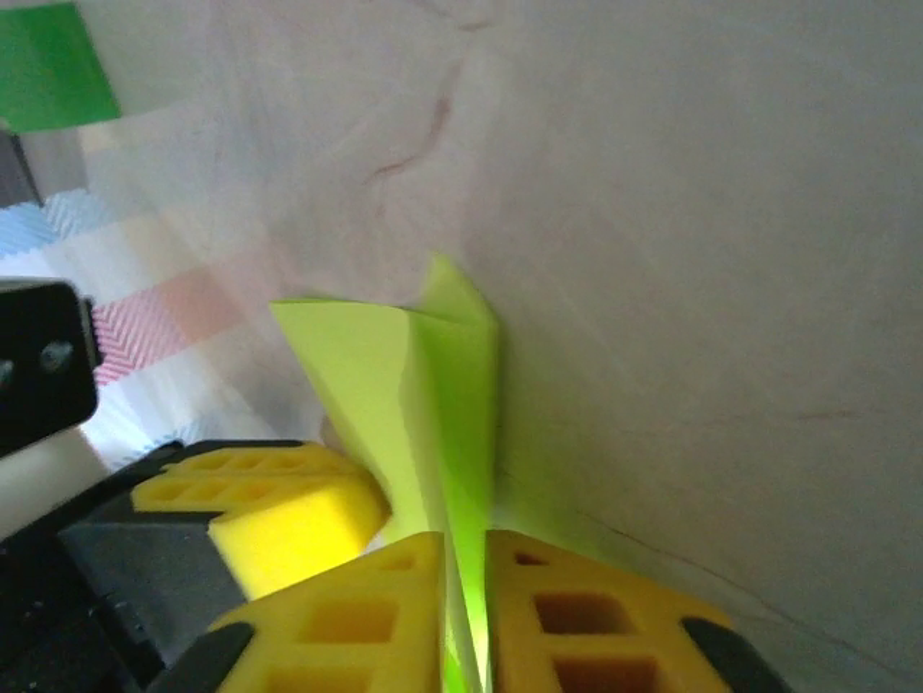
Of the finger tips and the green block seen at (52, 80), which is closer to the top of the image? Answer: The green block seen at (52, 80)
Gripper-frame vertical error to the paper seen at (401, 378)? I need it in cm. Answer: Up by 2.0 centimetres
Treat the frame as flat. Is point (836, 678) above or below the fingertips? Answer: Below
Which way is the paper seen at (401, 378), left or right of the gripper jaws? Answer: Left
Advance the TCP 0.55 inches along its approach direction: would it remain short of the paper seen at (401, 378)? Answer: Yes
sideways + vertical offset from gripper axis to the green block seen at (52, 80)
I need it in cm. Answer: Left by 11.8 centimetres; up by 7.0 centimetres
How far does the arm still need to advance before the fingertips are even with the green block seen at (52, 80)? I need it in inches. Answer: 4.4 inches
